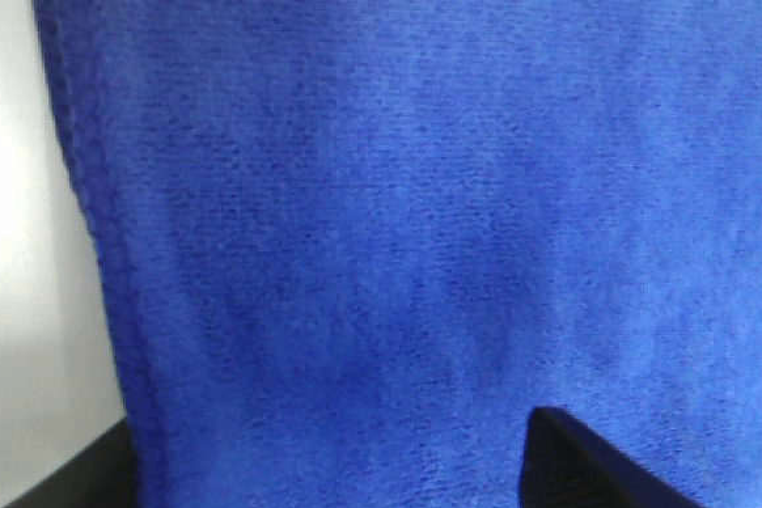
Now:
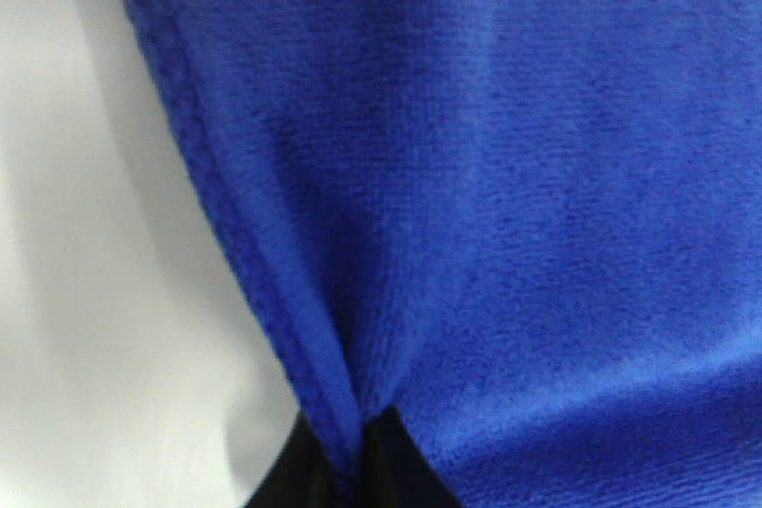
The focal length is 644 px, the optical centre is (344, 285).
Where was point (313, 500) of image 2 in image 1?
on the gripper
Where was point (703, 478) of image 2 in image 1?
out of view
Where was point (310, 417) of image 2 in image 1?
on the gripper
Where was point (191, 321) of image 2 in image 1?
out of view
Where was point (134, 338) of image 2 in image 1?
out of view
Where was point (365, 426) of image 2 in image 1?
on the gripper
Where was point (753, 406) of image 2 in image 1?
out of view
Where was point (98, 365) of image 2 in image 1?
out of view
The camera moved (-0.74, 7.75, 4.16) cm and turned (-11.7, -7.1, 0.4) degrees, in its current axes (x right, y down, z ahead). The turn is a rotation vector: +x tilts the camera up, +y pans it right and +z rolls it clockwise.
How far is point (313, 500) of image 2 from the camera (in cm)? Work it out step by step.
In image 1: it moves with the camera, so can't triangulate
Depth by eye ≈ 8.5 cm
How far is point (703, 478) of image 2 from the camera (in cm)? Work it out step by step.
In image 1: out of view, so can't triangulate
Depth by eye ≈ 13.9 cm
